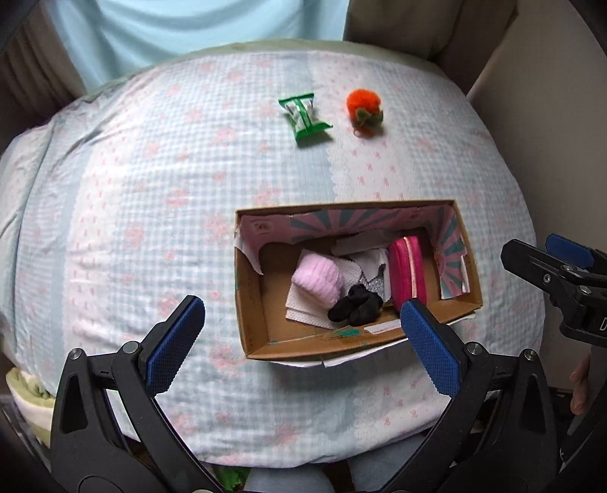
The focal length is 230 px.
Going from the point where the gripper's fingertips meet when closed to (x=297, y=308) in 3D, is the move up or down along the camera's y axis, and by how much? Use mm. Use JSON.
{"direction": "down", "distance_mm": 74}

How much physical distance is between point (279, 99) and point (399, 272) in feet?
1.32

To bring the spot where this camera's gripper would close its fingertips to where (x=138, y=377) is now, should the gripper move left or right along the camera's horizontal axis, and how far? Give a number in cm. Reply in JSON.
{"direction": "left", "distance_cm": 5.5}

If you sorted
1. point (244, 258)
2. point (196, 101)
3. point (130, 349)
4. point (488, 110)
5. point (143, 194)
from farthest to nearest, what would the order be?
point (488, 110)
point (196, 101)
point (143, 194)
point (244, 258)
point (130, 349)

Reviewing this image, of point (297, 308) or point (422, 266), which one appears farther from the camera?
point (297, 308)

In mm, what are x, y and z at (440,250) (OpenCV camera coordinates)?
(226, 31, 340)

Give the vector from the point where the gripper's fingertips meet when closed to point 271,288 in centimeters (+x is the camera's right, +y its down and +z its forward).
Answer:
(-4.8, 4.8, 20.4)

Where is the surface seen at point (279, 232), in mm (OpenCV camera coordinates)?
(-34, 1, 326)

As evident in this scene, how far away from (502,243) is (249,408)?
0.59m

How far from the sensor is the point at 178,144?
1.356 feet

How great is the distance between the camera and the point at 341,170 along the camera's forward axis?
1.370 ft

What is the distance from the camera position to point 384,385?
292 millimetres

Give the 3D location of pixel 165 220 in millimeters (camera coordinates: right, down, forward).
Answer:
(-244, -20, 362)

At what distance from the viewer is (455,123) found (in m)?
0.49

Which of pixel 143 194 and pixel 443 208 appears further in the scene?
pixel 143 194

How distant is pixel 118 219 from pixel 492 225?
0.79 metres

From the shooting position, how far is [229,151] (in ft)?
1.36

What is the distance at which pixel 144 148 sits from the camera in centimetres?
40.8

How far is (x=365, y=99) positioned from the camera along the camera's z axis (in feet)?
1.33

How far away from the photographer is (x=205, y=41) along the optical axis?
0.67m

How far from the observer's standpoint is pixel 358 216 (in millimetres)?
312

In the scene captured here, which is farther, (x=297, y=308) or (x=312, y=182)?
(x=312, y=182)

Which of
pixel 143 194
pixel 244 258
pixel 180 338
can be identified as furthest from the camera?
pixel 143 194

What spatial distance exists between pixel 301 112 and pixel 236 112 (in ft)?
0.49

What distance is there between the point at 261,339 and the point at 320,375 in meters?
0.11

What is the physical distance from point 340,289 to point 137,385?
0.28 meters

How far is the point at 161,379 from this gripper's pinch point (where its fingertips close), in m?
0.09
